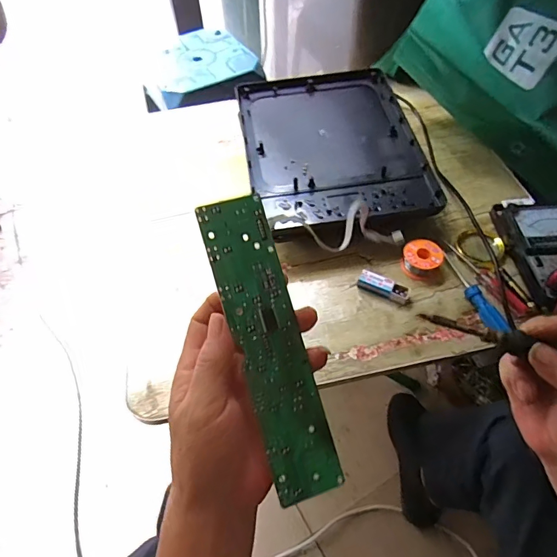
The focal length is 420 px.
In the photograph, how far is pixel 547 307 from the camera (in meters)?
0.547

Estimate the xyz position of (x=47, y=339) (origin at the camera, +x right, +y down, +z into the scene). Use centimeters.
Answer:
(-61.1, 16.2, 110.3)

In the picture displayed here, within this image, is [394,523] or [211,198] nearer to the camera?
[394,523]

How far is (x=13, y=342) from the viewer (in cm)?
111.5

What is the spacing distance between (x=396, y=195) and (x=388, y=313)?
0.627 ft

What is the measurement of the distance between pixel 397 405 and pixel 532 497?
54.3 centimetres

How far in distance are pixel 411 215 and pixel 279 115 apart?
0.316m

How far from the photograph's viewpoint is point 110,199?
1416 millimetres

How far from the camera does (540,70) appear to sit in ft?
2.391

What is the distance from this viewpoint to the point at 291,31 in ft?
4.028

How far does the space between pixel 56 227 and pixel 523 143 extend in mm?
1306

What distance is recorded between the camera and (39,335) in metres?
1.114

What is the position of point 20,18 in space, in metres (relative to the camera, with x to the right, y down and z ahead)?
(-1.237, -1.248, 2.001)

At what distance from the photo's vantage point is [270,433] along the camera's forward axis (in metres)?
0.278

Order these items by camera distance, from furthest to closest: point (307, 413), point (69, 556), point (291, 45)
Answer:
point (291, 45)
point (69, 556)
point (307, 413)

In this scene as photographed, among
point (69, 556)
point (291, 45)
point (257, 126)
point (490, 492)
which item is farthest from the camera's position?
point (291, 45)

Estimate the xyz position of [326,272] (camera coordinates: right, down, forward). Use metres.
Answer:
(0.073, -0.010, 0.632)

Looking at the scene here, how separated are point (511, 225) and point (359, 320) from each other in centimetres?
27.4

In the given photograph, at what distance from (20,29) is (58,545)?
2.265 meters

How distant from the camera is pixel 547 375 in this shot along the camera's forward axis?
0.317 metres

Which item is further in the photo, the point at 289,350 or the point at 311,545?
the point at 311,545

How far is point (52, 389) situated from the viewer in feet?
3.363

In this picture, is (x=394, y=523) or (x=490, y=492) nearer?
(x=490, y=492)
